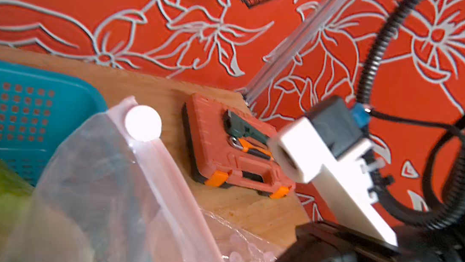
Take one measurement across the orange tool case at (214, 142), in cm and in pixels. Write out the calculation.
Physical span ≈ 22.7 cm
Edges: (183, 108), (257, 191)
Span in pixels = sqrt((257 - 183)^2 + (191 - 108)^2) = 111 px
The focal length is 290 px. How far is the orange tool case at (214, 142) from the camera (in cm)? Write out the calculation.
Distance = focal length * physical span / span in pixels = 290 * 22.7 / 111 = 59.3 cm
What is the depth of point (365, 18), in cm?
71.0
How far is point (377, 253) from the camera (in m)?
0.179
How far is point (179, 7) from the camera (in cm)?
55.7
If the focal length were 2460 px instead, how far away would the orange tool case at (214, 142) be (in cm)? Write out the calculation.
Distance = focal length * physical span / span in pixels = 2460 * 22.7 / 111 = 503.1 cm
